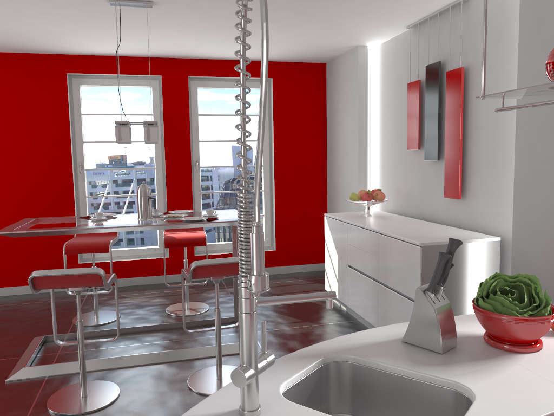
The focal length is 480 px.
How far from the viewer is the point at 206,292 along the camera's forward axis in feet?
17.2

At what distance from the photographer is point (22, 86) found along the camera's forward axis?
511 cm

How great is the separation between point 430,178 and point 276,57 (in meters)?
2.41

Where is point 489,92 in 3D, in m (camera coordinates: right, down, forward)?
(1.51, -0.82, 3.41)

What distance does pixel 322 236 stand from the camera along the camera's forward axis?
20.1 ft

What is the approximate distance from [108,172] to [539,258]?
448 centimetres

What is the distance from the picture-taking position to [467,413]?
3.44 feet

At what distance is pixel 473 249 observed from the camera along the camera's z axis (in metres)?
3.22

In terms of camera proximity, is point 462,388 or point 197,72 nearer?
point 462,388

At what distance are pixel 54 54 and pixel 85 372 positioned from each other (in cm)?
367

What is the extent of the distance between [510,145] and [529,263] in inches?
33.5

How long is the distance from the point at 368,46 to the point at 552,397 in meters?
4.54

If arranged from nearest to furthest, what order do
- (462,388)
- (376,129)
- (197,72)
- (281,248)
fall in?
(462,388) → (376,129) → (197,72) → (281,248)

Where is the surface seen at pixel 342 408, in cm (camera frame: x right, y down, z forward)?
(19, 58, 139)

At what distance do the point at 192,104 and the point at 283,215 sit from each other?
1719 millimetres

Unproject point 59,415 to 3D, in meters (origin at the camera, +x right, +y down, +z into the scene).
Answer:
(-1.25, 1.19, 2.75)

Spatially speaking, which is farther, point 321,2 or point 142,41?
point 142,41

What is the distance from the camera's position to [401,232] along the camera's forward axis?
3571 mm

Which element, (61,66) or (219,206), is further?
(219,206)

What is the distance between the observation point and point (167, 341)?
3845mm

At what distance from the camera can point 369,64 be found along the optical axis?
17.1ft

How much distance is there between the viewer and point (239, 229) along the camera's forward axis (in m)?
1.01

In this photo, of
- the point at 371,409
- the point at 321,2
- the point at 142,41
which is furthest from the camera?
the point at 142,41
